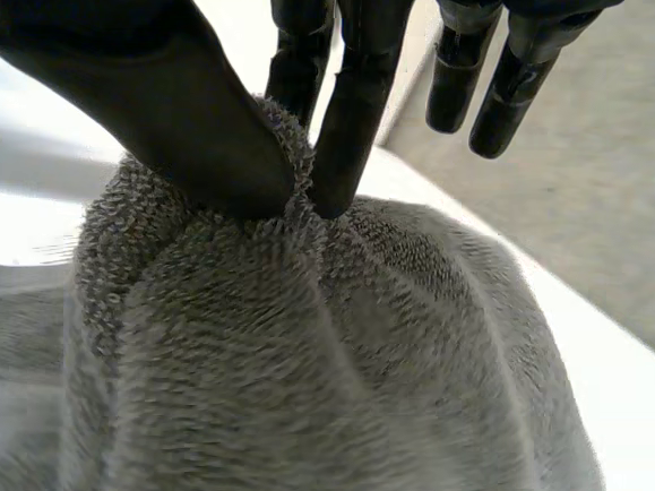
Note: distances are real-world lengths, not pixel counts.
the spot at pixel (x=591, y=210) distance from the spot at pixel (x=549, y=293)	0.152 m
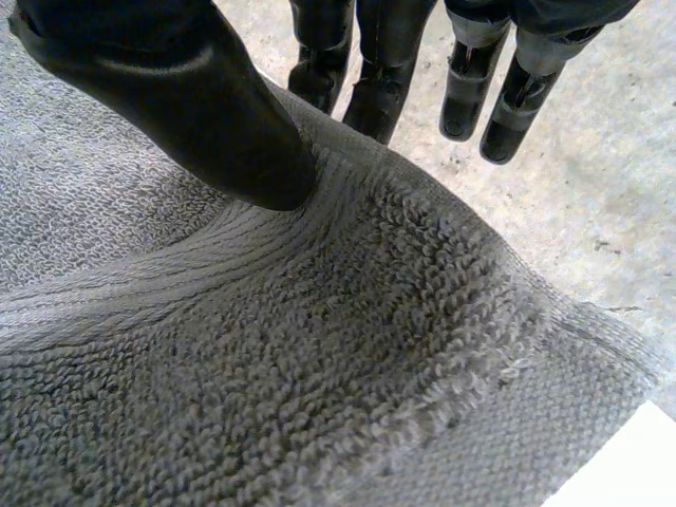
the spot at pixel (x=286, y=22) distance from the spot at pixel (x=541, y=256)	0.513 m
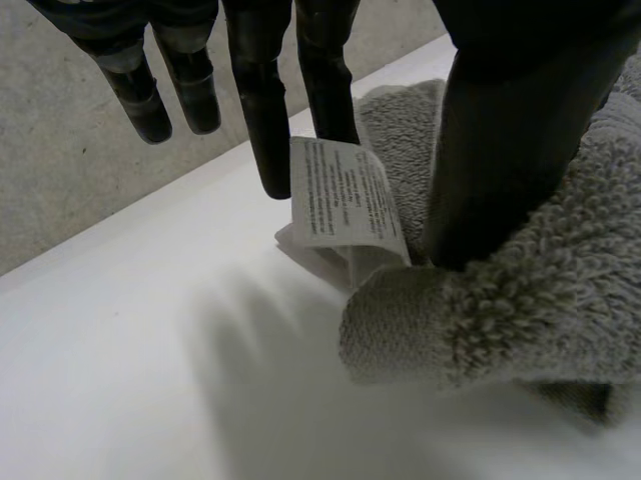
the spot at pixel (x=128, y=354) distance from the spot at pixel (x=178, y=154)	0.451 m
